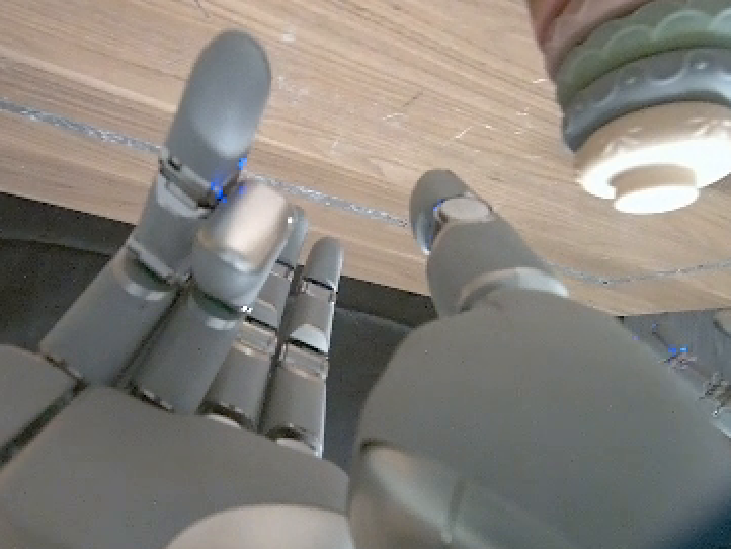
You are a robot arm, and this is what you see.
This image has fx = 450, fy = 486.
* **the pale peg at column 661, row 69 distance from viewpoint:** 8 in
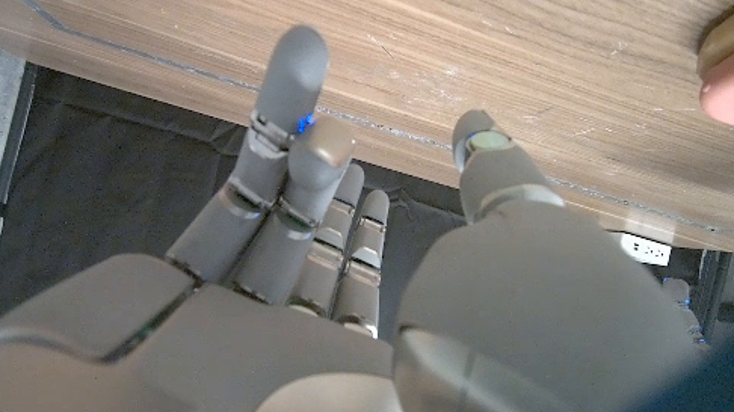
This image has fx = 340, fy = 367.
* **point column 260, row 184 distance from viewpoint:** 4 in
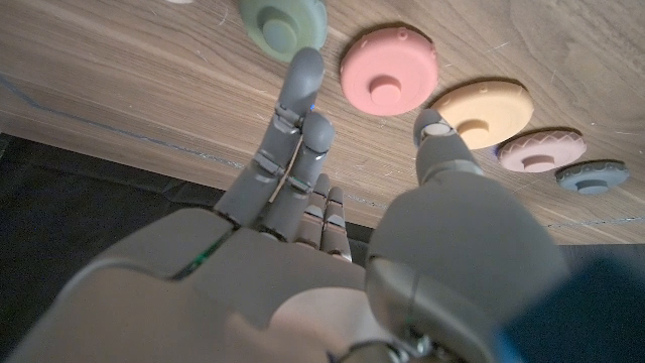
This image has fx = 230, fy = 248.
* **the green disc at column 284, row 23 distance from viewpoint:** 6 in
